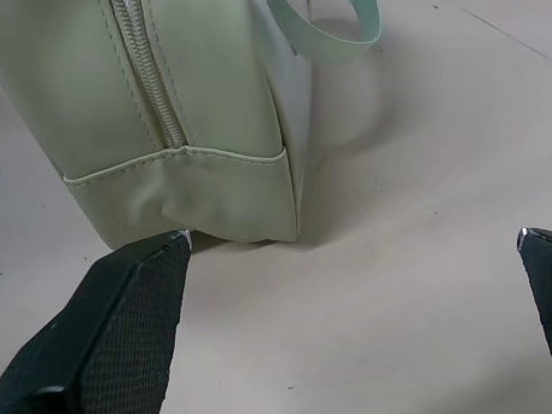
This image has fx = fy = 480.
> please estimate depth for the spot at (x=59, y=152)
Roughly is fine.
Somewhere near 19 centimetres.
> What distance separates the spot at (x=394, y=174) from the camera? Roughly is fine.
I'd say 25 centimetres.
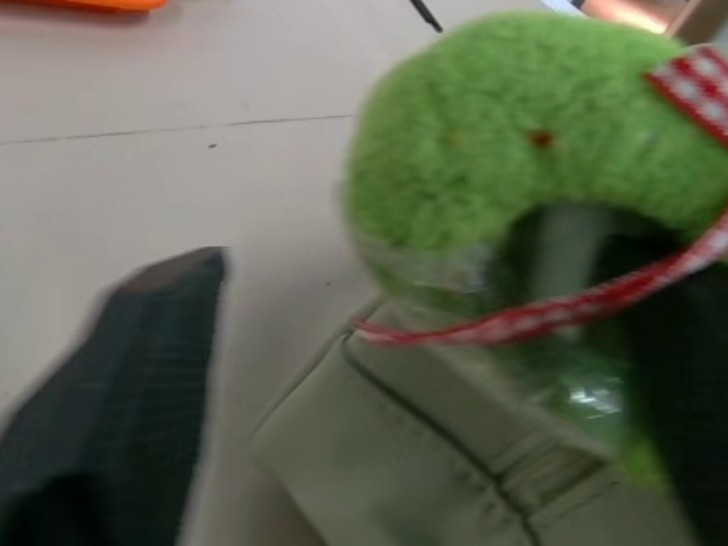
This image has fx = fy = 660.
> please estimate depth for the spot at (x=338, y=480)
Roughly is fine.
Somewhere near 15 centimetres.
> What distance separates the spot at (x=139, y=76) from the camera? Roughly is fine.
I'd say 29 centimetres.
